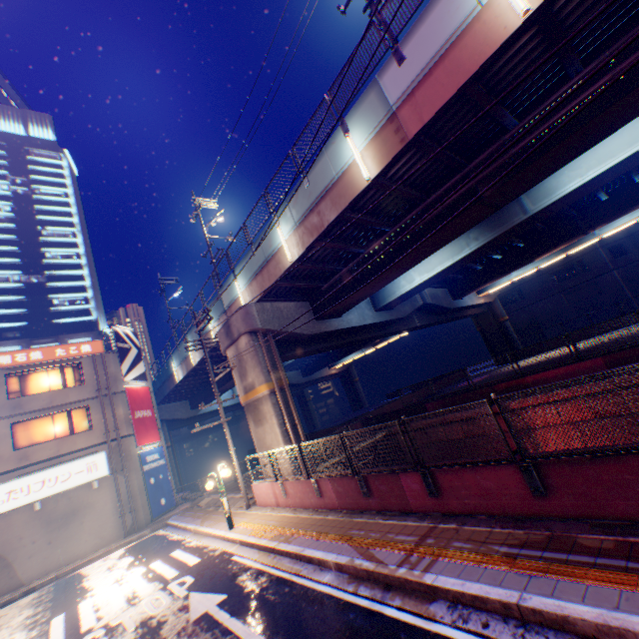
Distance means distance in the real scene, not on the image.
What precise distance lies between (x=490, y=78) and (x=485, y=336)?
1323 inches

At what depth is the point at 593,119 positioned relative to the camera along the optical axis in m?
8.84

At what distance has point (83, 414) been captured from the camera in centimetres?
2091

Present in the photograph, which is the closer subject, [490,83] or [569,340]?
[490,83]

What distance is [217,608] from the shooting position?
24.2ft

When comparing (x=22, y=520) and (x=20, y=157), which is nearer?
(x=22, y=520)

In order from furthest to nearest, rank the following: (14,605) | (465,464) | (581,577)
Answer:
(14,605)
(465,464)
(581,577)

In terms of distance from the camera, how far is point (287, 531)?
992 cm

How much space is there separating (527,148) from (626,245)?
39.9 meters

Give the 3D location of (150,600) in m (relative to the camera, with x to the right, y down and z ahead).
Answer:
(-4.87, 8.10, 9.20)

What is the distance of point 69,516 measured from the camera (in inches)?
718

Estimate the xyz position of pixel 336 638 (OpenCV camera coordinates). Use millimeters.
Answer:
(278, 5070, 5078)

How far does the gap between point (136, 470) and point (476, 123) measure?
84.3 ft

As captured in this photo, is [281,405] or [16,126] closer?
[281,405]

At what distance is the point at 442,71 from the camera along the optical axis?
8.36 m

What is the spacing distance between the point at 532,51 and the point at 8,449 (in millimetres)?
28667

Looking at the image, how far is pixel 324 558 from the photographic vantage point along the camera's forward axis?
24.1 feet

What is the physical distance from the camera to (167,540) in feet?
50.5

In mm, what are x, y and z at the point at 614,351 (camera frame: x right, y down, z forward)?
(11882, 1307, 12867)

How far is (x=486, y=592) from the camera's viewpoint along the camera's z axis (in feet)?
15.0

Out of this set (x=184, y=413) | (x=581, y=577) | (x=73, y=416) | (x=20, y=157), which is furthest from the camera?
(x=20, y=157)

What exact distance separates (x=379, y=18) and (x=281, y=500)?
16.8 meters

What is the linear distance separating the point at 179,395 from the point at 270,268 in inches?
1048
